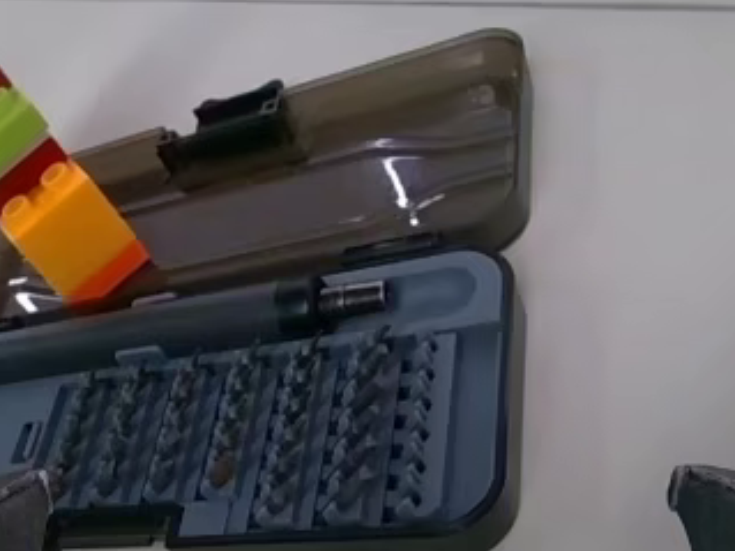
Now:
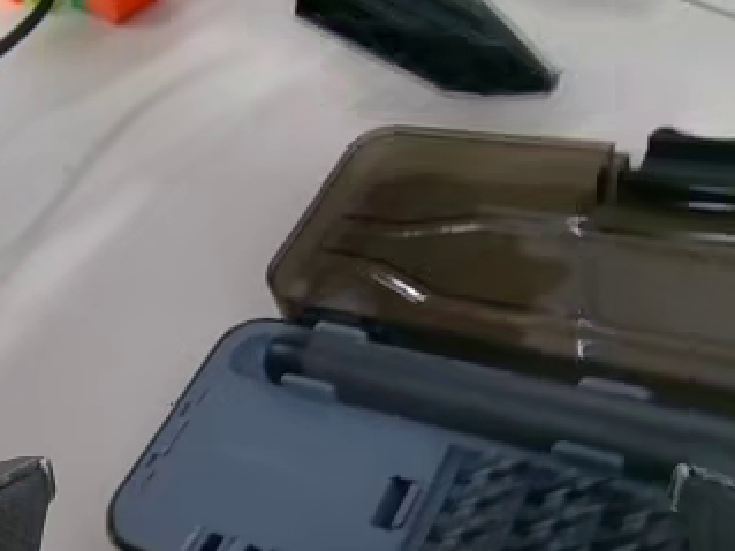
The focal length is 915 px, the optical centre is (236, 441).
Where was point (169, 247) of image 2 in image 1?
out of view
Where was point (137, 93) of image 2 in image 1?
out of view
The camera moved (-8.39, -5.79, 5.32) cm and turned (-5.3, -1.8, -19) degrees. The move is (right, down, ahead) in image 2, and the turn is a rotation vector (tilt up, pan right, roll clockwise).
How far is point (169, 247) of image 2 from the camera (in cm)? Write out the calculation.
Same point in image 1: out of view, so can't triangulate
Estimated depth ≈ 31.8 cm
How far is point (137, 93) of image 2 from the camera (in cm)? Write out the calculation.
Same point in image 1: out of view, so can't triangulate
Estimated depth ≈ 38.7 cm
